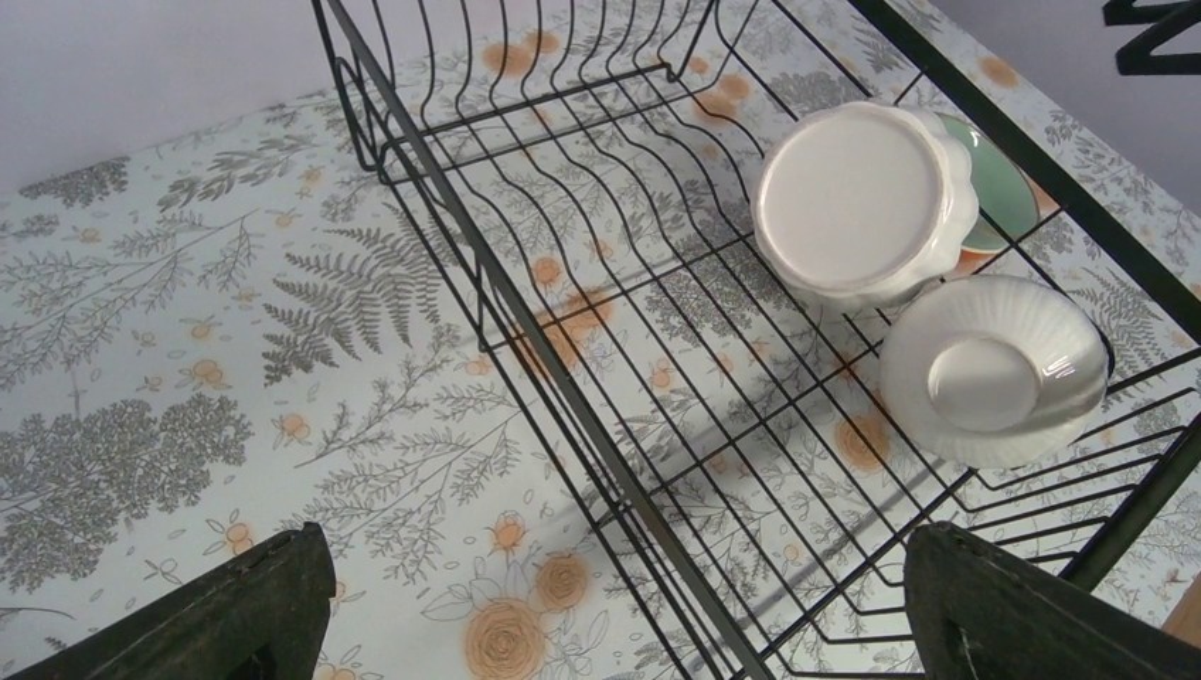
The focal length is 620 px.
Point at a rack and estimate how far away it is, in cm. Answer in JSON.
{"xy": [561, 148], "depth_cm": 47.0}
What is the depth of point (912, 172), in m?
0.354
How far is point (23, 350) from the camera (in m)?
0.327
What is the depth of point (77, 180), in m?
0.379
